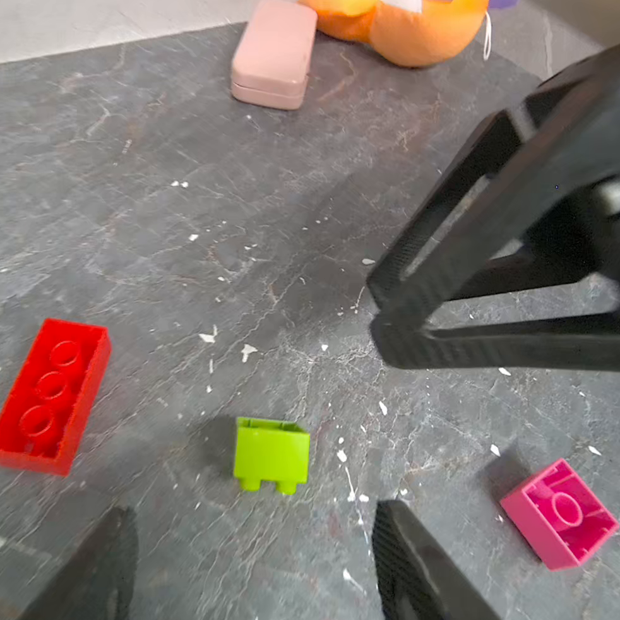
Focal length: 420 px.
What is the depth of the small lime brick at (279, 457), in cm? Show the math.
Real span ~ 3.3 cm
Endpoints: (235, 453), (309, 460)
Span in pixels = sqrt((309 - 235)**2 + (460 - 453)**2) = 74 px
Distance = focal length * real span / span in pixels = 420 * 3.3 / 74 = 18.7 cm
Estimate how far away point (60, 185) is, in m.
0.304
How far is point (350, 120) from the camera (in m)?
0.403
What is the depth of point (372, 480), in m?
0.210
